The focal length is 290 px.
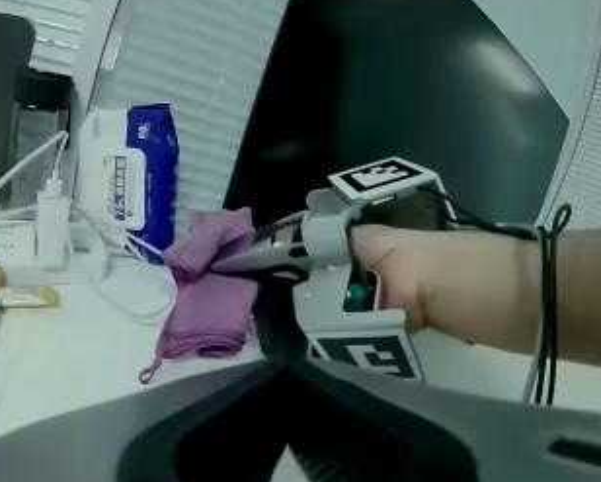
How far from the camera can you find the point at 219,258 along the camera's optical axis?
243 mm

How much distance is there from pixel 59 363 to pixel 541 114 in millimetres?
750

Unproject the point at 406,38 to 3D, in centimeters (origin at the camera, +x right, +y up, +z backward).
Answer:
(12.0, 22.2, -27.3)

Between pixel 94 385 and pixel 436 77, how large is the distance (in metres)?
0.46

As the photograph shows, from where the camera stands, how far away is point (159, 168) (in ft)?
1.03

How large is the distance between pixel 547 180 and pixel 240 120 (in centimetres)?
61.7

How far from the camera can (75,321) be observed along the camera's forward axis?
23.1 centimetres

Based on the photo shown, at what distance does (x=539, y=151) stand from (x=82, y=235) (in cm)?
74.6

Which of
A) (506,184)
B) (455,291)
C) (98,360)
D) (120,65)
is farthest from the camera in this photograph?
(506,184)

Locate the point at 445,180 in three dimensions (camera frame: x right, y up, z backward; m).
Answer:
(0.202, 0.082, -0.381)

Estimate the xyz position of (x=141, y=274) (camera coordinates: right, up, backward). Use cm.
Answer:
(-19.6, -4.3, -33.6)

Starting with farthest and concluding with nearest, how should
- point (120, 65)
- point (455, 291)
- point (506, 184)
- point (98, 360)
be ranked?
point (506, 184)
point (120, 65)
point (98, 360)
point (455, 291)

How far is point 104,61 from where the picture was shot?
290 millimetres

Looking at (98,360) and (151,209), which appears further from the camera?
(151,209)

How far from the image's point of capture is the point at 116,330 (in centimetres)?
24.7

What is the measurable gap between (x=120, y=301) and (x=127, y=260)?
0.267ft

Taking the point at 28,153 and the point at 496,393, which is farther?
the point at 496,393

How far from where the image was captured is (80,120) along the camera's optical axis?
30.1 centimetres

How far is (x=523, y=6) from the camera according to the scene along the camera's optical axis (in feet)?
1.64

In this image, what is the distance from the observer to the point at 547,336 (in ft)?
0.39

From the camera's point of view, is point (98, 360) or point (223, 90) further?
point (223, 90)

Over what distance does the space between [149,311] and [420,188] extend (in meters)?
0.29

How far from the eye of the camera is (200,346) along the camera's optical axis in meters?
0.21
